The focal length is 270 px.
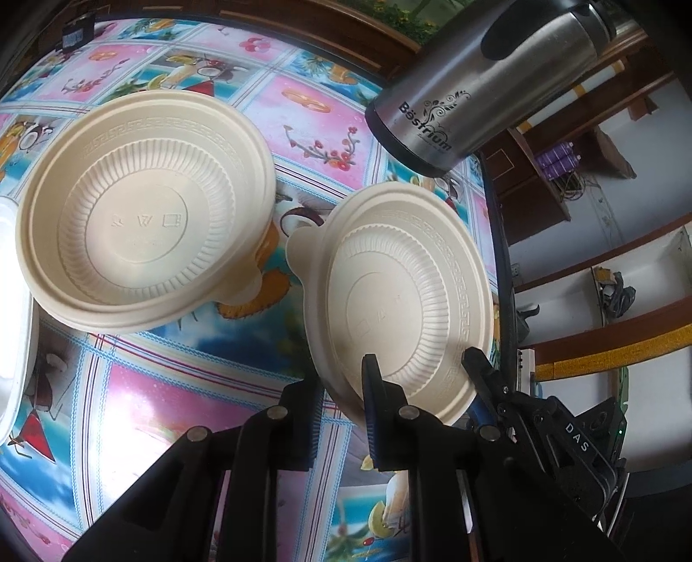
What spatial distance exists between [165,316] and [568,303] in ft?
4.36

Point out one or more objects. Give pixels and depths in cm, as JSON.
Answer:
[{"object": "steel flask", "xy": [476, 87], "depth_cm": 15.7}, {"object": "table", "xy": [182, 381], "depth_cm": 11.2}]

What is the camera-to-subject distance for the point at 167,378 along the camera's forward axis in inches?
4.27

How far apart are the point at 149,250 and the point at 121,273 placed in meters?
0.02

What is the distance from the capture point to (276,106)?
19.1cm

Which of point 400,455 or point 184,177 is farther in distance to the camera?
point 184,177

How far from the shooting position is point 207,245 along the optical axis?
0.441 ft

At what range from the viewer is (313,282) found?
10.3 centimetres

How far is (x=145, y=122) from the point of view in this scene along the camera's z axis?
0.330 ft

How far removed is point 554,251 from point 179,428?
1547 millimetres

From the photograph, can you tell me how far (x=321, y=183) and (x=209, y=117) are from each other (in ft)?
0.32

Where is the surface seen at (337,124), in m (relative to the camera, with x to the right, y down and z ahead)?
(-0.005, -0.162, 0.219)

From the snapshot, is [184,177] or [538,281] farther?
[538,281]

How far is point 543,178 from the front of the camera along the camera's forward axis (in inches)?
33.07

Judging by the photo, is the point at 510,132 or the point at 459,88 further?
the point at 510,132

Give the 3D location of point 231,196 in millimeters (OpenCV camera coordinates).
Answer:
(-64, -56, 137)

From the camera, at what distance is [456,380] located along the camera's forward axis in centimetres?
15.7

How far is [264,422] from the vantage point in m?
0.07
